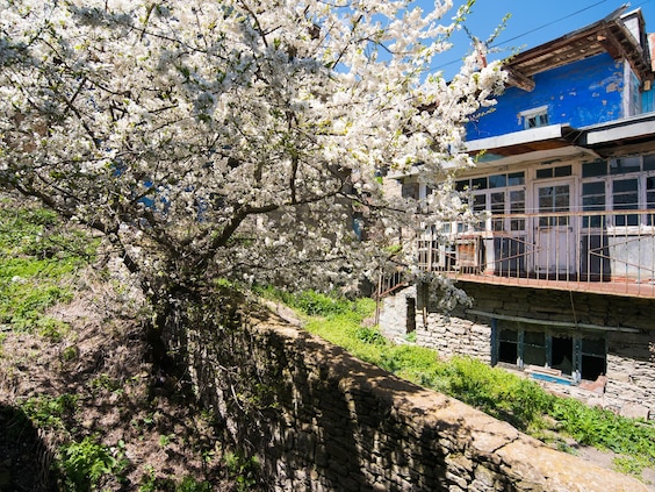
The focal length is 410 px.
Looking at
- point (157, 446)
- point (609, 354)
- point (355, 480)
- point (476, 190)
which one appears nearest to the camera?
point (355, 480)

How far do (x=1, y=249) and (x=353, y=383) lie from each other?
361 inches

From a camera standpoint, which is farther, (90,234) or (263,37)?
(90,234)

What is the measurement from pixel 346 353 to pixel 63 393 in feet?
13.6

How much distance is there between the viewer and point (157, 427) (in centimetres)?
603

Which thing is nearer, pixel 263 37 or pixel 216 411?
pixel 263 37

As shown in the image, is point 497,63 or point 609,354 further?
point 609,354

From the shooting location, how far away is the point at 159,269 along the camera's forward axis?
5.61m

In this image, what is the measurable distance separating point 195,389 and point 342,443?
3.15 metres

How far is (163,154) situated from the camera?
13.2ft

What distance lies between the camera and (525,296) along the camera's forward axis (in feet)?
29.6

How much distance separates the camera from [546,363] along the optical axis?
8860 millimetres

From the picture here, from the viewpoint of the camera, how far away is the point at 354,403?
187 inches

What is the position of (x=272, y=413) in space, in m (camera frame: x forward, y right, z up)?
(5.87, -0.80, -2.43)

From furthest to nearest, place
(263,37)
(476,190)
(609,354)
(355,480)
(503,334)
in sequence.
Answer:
(476,190) > (503,334) > (609,354) > (355,480) > (263,37)

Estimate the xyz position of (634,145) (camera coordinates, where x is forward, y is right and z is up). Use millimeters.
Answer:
(8599, 6461, 2101)

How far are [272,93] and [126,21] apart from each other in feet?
4.33

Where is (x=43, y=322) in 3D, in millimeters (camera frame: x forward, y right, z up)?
(7180, -5074, -1370)

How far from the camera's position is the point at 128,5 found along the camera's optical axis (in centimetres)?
379

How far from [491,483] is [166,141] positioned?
427 cm

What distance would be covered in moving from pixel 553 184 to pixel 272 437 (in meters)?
8.62

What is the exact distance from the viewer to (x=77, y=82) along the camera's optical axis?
435 cm

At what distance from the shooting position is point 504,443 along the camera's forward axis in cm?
363
